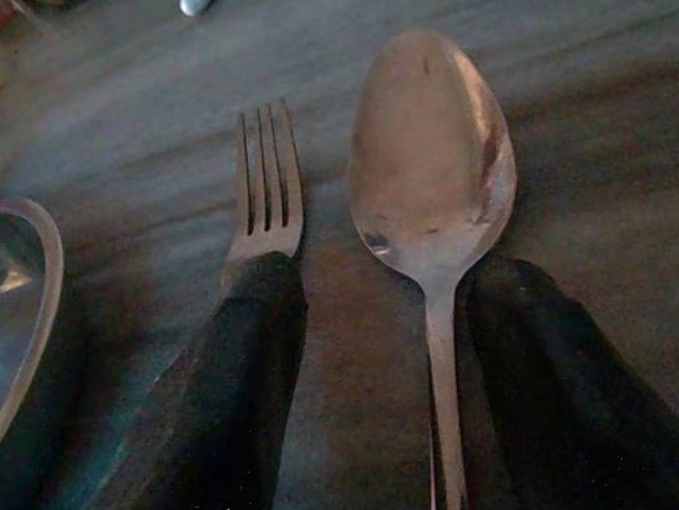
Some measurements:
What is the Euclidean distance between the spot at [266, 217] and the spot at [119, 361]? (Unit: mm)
approximately 54 mm
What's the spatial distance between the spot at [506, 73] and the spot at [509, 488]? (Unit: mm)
approximately 103 mm
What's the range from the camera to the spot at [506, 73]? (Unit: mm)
approximately 133 mm
